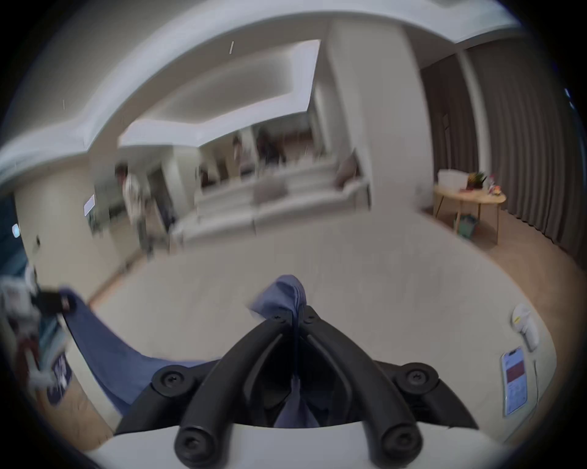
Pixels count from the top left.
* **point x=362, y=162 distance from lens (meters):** 1.53
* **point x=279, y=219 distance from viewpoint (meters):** 1.91
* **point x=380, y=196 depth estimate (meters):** 1.65
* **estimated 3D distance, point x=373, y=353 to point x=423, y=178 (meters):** 2.00
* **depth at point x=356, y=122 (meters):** 1.37
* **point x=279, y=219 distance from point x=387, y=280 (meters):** 1.54
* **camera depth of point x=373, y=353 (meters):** 0.28
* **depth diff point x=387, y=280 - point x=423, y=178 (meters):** -1.08
